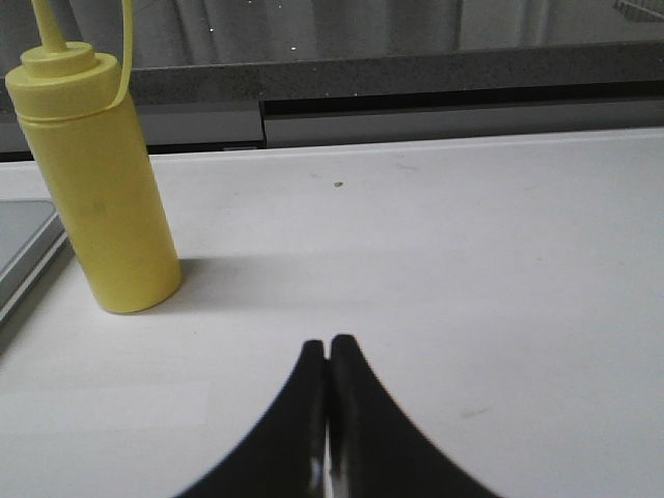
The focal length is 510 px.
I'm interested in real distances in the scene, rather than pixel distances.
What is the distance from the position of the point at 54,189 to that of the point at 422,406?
0.24 meters

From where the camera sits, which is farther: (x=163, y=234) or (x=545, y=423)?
(x=163, y=234)

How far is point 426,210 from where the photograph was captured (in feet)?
1.48

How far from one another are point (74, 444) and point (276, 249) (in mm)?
196

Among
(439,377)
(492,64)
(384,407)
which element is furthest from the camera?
(492,64)

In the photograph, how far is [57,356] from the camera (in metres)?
0.33

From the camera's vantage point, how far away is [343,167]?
52.8cm

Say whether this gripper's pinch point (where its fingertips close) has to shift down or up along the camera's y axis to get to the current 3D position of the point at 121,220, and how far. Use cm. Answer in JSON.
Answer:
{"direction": "up", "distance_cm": 4.2}

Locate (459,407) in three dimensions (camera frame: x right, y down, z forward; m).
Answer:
(0.071, 0.093, 0.280)

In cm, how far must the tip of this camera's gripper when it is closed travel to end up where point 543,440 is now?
19.2

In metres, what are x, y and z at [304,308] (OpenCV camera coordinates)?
(-0.017, 0.049, 0.353)

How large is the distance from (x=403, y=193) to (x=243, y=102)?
20.7 cm

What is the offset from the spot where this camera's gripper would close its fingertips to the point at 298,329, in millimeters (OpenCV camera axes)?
(-23, 29, 221)

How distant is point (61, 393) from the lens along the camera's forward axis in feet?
1.00

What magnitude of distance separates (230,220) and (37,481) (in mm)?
249

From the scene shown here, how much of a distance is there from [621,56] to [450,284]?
1.061 feet

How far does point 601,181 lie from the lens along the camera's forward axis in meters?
0.47

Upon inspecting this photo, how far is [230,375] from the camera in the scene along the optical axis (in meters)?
0.31

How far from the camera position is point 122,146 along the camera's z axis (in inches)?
11.66

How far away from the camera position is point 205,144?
0.58m

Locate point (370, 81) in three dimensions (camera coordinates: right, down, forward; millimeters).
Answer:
(43, -159, 524)

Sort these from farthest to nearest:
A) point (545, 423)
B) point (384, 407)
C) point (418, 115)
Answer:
point (418, 115), point (545, 423), point (384, 407)

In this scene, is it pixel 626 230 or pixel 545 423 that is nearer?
pixel 545 423

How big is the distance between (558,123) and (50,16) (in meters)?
0.50

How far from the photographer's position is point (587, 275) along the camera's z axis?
36.4cm

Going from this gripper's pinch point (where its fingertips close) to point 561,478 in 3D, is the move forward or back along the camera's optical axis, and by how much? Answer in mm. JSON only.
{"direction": "forward", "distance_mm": 127}

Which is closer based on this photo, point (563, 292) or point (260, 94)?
point (563, 292)
